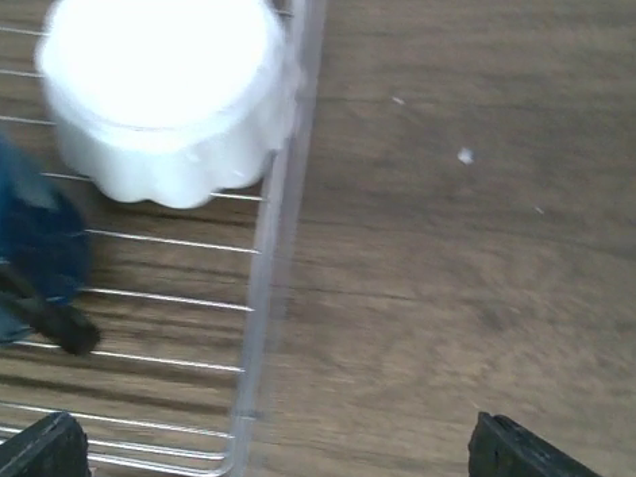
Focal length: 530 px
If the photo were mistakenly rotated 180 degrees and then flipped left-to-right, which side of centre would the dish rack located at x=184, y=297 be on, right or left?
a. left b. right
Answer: a
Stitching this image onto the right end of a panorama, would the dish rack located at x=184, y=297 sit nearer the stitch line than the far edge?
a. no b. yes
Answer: b
